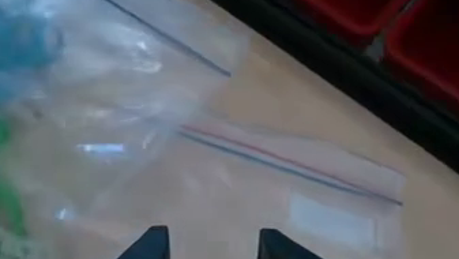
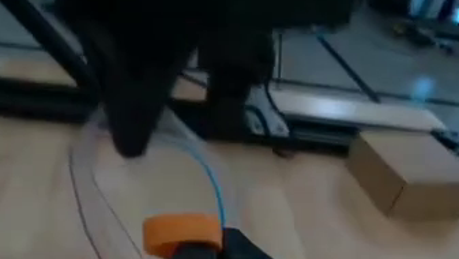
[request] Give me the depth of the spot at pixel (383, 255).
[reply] The spot at pixel (383, 255) sits about 45.9 cm away.
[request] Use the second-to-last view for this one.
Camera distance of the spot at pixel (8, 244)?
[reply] Somewhere near 17.8 cm.
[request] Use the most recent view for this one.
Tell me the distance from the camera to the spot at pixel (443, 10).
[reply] Somewhere near 450.9 cm.
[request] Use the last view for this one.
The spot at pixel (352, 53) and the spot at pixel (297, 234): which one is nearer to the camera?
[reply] Closer: the spot at pixel (297, 234)
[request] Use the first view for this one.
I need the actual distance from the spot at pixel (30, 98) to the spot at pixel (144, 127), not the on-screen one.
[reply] I'd say 6.3 cm.
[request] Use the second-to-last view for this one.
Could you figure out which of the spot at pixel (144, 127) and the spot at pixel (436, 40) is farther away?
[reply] It's the spot at pixel (436, 40).
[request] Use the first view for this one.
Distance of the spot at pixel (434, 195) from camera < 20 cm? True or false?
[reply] False.
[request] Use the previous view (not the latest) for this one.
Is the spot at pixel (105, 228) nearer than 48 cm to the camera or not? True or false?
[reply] True.
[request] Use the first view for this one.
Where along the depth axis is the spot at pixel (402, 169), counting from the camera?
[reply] Close to 28.0 cm.
